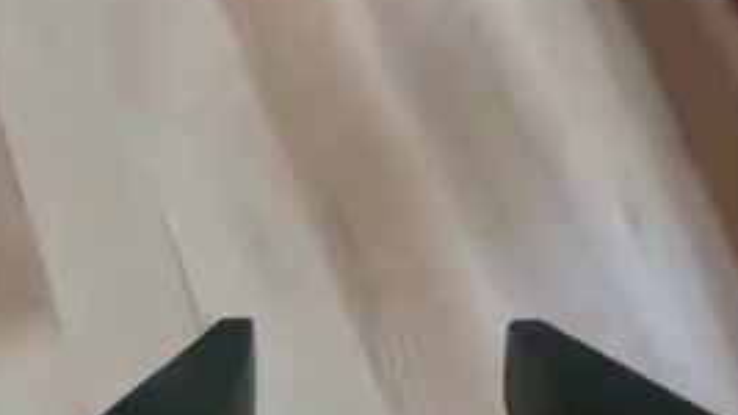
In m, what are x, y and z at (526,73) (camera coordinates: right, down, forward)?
(0.052, -0.045, 0.304)

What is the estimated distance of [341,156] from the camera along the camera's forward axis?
0.298 m

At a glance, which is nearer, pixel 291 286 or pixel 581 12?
pixel 291 286

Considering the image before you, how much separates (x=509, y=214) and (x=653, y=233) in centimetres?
4.4

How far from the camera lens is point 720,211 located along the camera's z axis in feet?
0.935

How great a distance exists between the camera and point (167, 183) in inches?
11.70

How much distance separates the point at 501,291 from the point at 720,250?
0.222 feet

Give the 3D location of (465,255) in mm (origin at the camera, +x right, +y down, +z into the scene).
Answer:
(30, 15, 286)

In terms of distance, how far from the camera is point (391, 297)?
283mm

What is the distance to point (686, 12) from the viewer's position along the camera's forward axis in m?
0.269

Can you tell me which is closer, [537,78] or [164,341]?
[164,341]

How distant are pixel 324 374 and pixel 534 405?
0.184 metres

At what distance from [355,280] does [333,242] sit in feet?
0.048

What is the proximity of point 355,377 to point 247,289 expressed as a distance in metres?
0.044

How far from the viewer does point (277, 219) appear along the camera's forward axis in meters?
0.292

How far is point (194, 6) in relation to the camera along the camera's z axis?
318mm

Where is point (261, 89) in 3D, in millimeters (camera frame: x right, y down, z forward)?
(-37, -40, 306)

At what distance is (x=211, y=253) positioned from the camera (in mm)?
289

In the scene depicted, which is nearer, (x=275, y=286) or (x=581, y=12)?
(x=275, y=286)

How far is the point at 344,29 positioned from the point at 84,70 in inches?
3.66

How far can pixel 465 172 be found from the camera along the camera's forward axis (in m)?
0.295
